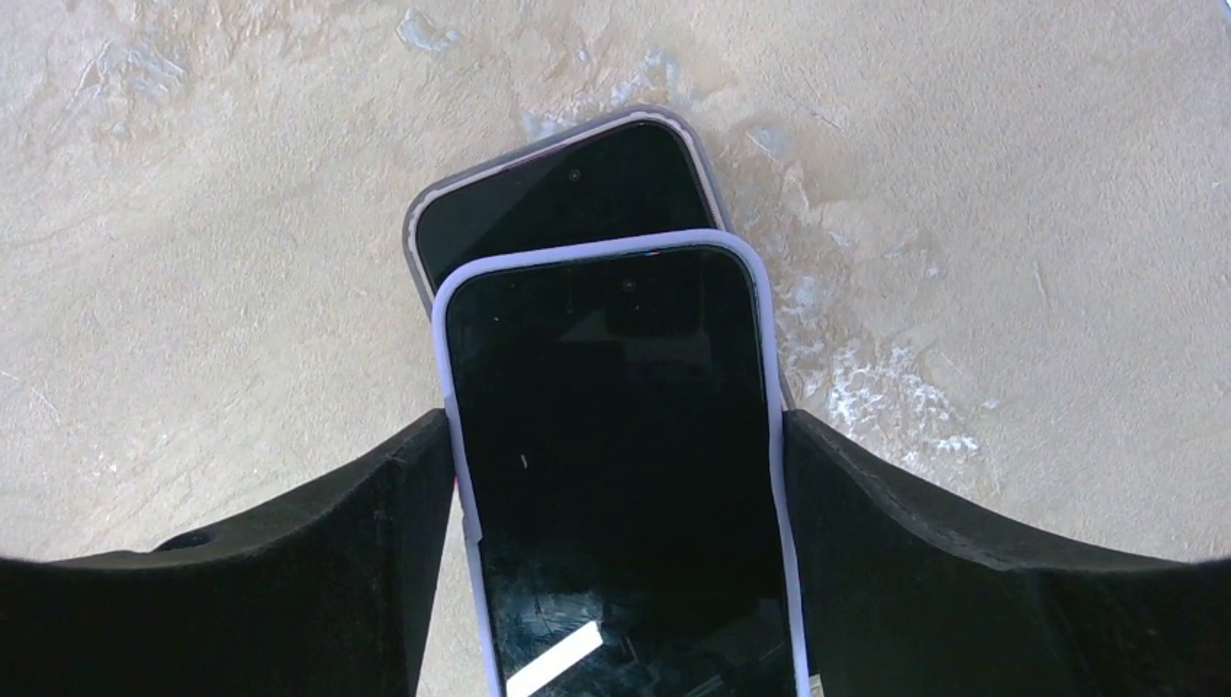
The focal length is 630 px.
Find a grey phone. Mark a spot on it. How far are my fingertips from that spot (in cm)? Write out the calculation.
Where the fingertips would meet: pixel (620, 423), depth ≈ 15.0 cm
Grey phone: pixel (565, 196), depth ≈ 15.3 cm
Forward = object depth - fingertip depth = 15.3 - 15.0 = 0.3 cm
Right of the fingertips ≈ -1.3 cm
Down from the fingertips ≈ -5.4 cm
Distance = √(forward² + right² + down²) = √(0.3² + (-1.3)² + (-5.4)²) = 5.6 cm
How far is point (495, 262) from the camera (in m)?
0.136
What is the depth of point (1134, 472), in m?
0.166
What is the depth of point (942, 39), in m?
0.158
